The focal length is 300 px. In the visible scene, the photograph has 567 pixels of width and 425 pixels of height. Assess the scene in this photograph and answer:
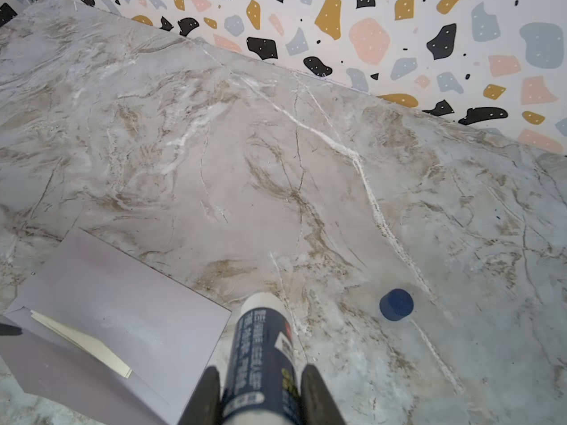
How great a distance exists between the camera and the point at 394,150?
419 millimetres

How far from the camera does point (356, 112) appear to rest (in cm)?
44.9

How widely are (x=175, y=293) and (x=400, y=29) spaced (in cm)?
41.8

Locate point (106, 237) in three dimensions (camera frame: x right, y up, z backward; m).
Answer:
(-0.214, -0.028, -0.346)

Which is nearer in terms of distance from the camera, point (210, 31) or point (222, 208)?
point (222, 208)

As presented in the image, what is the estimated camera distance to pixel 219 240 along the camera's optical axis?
1.150 feet

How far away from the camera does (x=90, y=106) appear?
0.442 m

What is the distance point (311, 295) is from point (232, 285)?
0.086 m

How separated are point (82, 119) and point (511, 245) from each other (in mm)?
586

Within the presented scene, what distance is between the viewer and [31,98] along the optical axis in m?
0.446

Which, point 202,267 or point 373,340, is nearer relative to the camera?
point 373,340

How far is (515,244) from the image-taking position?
1.190 feet

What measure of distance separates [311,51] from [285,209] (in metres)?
0.263

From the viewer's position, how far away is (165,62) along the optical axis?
0.492 metres

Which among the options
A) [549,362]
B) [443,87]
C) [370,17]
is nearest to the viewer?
[549,362]

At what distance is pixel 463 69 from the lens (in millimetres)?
415

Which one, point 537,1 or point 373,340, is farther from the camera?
point 537,1

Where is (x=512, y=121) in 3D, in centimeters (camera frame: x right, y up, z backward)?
(31.2, 11.8, -44.0)

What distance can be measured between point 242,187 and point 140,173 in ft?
0.459

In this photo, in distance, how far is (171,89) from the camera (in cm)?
46.2

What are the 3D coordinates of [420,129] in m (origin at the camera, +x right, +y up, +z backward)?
(0.189, 0.109, -0.437)

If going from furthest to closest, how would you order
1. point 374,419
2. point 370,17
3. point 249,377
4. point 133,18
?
point 133,18 → point 370,17 → point 374,419 → point 249,377

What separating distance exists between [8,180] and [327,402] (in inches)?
19.45
